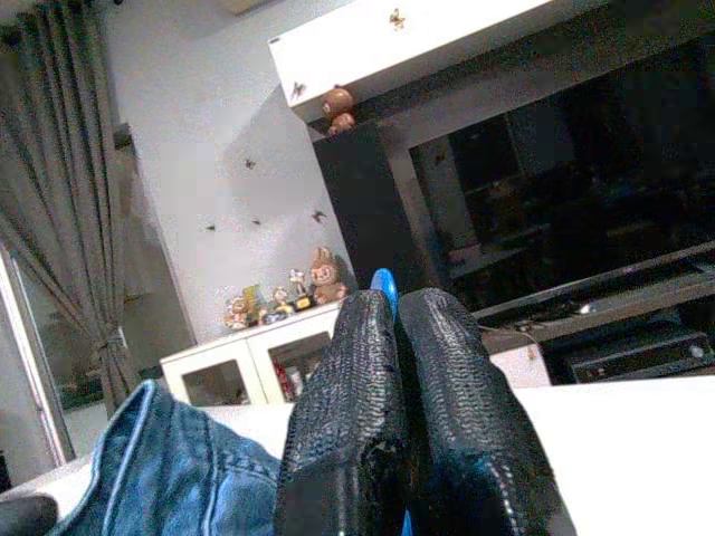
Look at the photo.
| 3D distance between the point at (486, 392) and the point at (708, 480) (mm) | 433 |
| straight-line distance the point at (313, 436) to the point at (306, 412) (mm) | 5 |
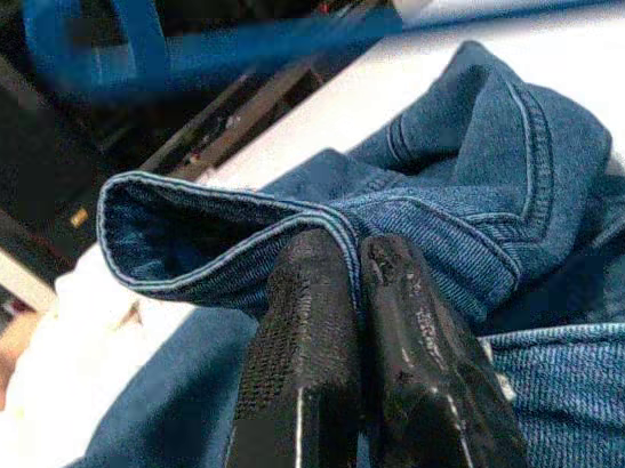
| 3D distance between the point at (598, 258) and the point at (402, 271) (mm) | 109 |
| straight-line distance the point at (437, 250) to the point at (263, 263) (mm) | 41 |
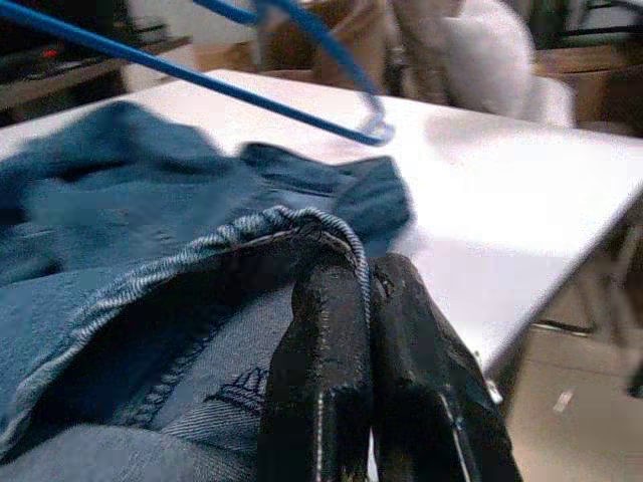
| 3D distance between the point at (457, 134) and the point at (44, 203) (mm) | 342 |
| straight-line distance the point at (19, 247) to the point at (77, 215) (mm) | 32 |
